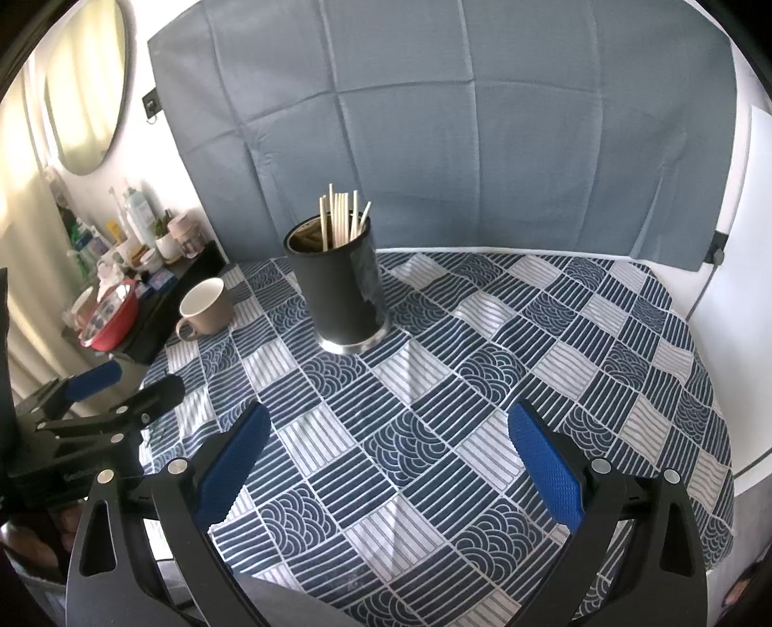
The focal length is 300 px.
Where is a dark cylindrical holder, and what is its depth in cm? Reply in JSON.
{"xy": [338, 281], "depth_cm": 33.4}
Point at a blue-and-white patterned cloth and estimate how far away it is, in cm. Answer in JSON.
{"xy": [390, 499], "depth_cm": 26.9}
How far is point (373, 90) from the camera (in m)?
0.345
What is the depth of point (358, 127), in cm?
39.5
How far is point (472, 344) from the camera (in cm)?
39.0
